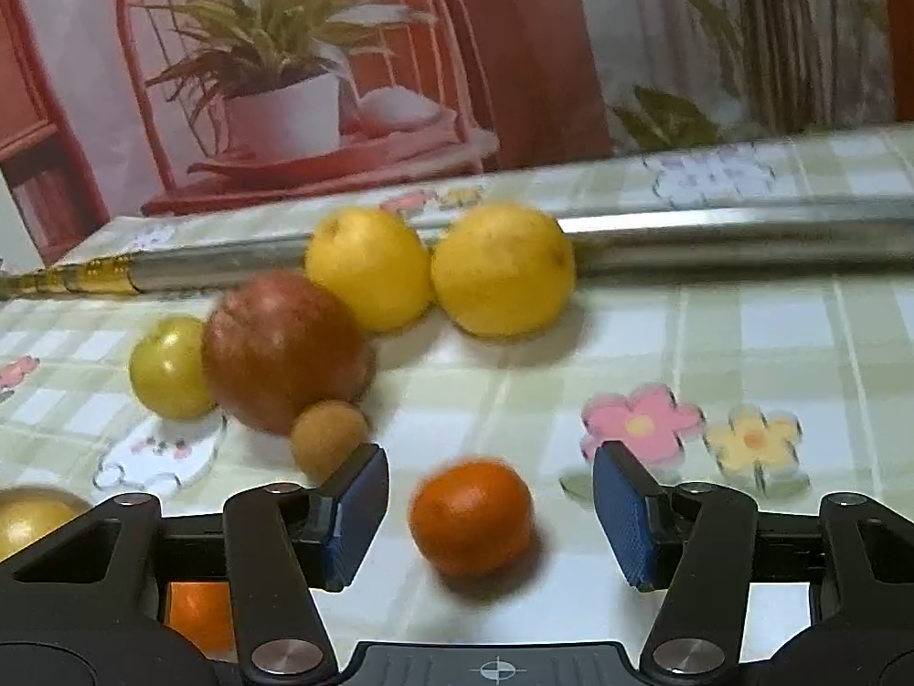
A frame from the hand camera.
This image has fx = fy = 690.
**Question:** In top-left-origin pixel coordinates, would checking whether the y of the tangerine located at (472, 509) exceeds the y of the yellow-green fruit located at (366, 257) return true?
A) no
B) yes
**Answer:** B

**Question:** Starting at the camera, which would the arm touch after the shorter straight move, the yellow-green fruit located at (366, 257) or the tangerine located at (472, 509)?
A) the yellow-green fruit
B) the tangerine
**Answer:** B

